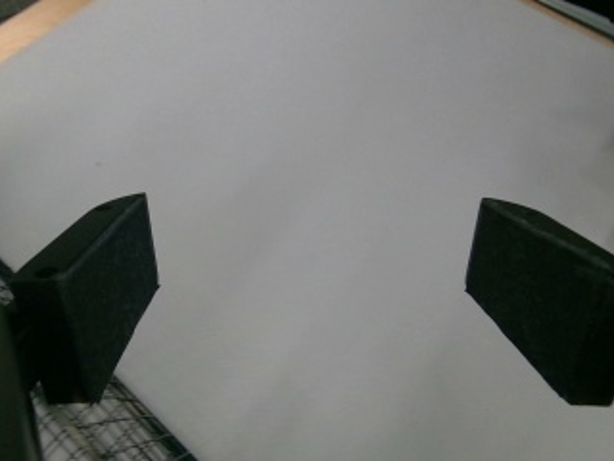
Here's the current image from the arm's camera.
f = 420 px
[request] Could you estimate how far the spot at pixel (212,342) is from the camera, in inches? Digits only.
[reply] 9.5
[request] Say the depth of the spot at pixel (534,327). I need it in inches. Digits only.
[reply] 3.4
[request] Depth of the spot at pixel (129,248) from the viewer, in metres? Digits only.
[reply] 0.087
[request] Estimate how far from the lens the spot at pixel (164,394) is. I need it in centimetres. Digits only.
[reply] 22.8
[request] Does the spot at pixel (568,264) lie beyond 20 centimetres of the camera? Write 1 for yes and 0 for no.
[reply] 0
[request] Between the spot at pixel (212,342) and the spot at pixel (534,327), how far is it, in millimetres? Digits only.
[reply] 191
